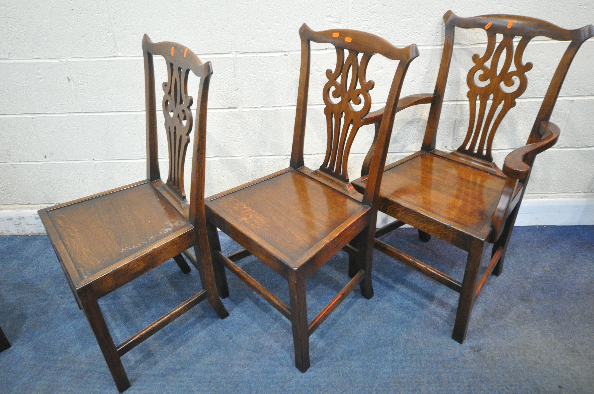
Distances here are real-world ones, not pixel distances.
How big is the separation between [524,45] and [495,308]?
3.62 ft

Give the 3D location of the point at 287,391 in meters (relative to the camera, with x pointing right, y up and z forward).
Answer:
(-0.03, -0.72, 1.30)

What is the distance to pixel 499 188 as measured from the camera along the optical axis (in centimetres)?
143

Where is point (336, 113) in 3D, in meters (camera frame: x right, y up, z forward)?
(0.16, 0.34, 1.44)

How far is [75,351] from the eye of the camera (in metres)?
1.47

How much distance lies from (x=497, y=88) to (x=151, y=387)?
6.02 feet

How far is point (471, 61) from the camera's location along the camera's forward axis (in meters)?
1.63

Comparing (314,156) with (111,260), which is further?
(314,156)

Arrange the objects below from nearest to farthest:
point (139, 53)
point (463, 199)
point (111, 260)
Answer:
point (111, 260), point (463, 199), point (139, 53)

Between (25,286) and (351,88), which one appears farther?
(25,286)

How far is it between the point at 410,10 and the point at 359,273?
116cm

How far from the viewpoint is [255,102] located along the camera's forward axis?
175 centimetres

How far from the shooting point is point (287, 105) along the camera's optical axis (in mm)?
1761

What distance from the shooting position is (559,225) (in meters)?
2.07

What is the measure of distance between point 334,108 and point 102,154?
1310 mm

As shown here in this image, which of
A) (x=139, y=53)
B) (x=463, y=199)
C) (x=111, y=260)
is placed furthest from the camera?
(x=139, y=53)

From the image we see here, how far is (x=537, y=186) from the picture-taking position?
197cm

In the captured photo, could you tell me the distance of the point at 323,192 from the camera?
147 centimetres

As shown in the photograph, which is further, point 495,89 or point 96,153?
point 96,153

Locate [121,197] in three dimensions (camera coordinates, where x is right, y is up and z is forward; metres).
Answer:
(-0.73, 0.00, 1.48)

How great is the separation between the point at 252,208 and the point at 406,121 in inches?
37.5

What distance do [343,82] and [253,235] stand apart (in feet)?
2.26

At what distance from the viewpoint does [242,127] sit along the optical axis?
71.7 inches
